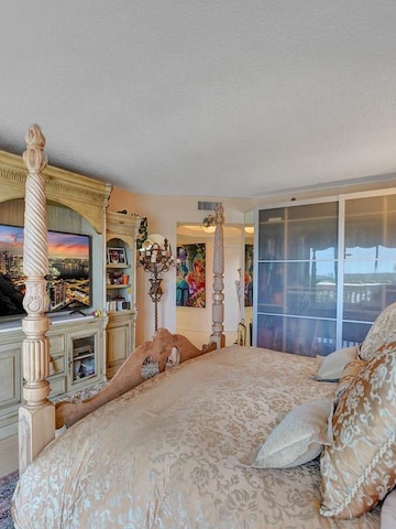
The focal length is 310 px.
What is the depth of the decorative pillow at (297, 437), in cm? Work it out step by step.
Edge pixels: (333, 398), (269, 469)
Real size ≈ 30.7 cm
Size in the image = sqrt((333 - 269)^2 + (469 - 398)^2) = 96 px
Distance from the camera = focal length * real size / size in the image = 310 * 30.7 / 96 = 99.1 cm
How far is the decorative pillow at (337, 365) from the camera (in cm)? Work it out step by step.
Edge pixels: (314, 377), (358, 358)
Real size ≈ 28.8 cm
Size in the image = sqrt((358 - 314)^2 + (377 - 358)^2) = 48 px
Distance from the camera = focal length * real size / size in the image = 310 * 28.8 / 48 = 186.0 cm
